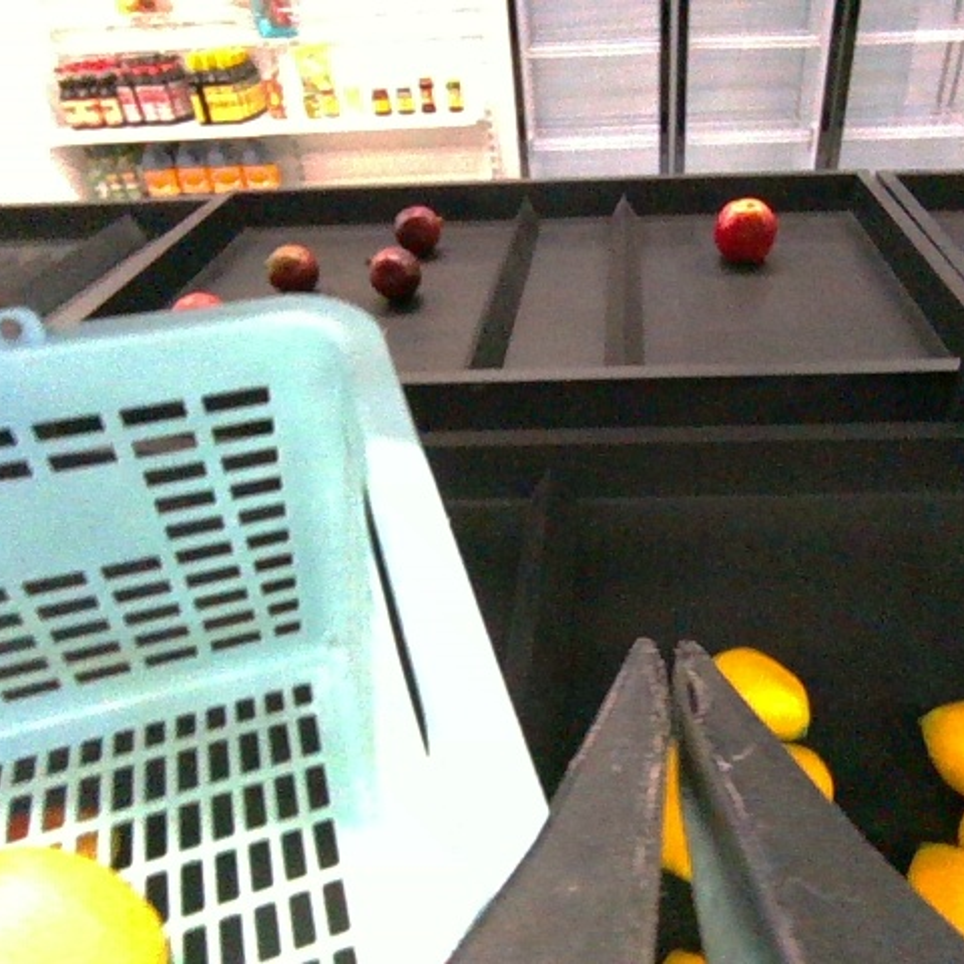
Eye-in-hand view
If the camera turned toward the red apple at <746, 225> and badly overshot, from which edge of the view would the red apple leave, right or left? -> left
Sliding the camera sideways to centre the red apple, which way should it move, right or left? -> right
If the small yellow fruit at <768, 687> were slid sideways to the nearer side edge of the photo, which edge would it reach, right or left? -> right
